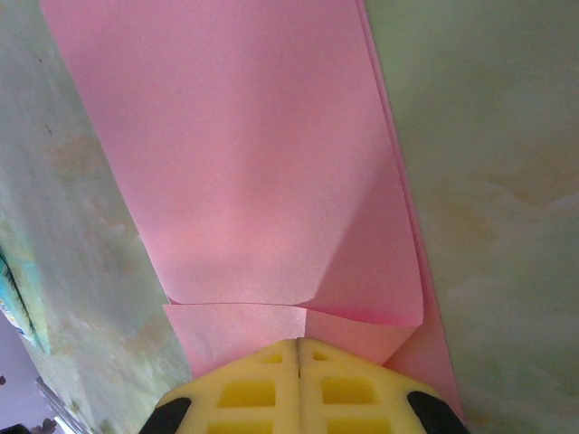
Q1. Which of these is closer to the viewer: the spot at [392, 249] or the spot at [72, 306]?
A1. the spot at [392, 249]

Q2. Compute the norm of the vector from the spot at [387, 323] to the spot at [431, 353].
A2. 1.0 centimeters

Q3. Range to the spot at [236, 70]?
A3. 7.4 centimeters

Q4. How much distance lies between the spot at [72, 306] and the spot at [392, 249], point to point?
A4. 25.0 centimeters

